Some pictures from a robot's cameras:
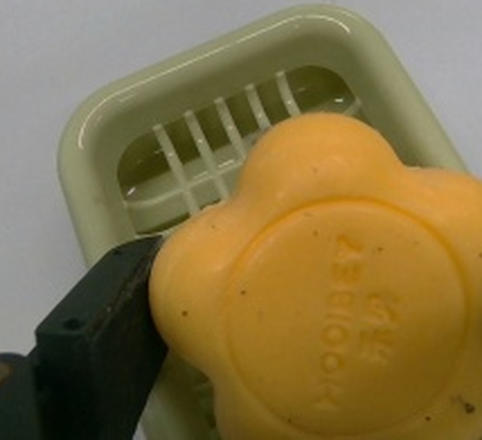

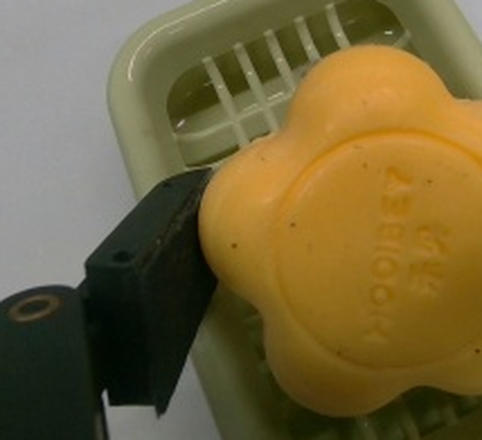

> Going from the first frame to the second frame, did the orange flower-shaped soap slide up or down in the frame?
up
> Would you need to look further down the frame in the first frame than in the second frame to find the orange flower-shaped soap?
yes
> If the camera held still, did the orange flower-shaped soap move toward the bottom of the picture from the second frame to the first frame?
yes
